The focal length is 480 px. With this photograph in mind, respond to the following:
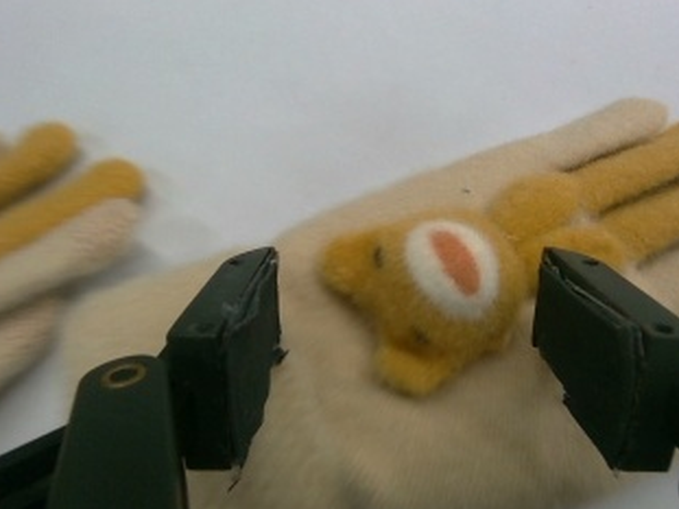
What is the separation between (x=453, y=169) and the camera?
145mm

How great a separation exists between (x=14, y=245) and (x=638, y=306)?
0.513ft

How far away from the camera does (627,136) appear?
0.141 m

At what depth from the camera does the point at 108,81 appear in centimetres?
18.5

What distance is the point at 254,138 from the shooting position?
0.552 feet

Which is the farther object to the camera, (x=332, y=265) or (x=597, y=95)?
(x=597, y=95)

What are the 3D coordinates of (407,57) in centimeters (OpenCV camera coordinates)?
(2.7, -7.8, 18.7)

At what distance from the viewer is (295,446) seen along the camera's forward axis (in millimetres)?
88

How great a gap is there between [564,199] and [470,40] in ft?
0.324

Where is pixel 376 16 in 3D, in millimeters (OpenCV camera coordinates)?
(16, -101, 201)

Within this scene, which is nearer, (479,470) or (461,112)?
(479,470)

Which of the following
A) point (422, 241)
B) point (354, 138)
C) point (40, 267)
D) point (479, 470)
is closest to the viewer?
point (479, 470)

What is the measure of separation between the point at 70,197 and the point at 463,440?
0.426ft

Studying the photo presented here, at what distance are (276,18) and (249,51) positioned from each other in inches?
0.89

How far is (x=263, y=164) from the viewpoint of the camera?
162 millimetres

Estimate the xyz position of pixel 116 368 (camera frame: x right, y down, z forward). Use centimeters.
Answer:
(-3.1, 1.6, 6.7)

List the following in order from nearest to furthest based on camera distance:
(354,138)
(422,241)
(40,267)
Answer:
(422,241), (40,267), (354,138)

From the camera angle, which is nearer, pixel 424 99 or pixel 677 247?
pixel 677 247

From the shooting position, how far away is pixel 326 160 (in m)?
0.162

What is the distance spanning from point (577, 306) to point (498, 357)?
22 millimetres

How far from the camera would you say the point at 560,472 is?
8.7 cm

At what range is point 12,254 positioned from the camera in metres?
0.139
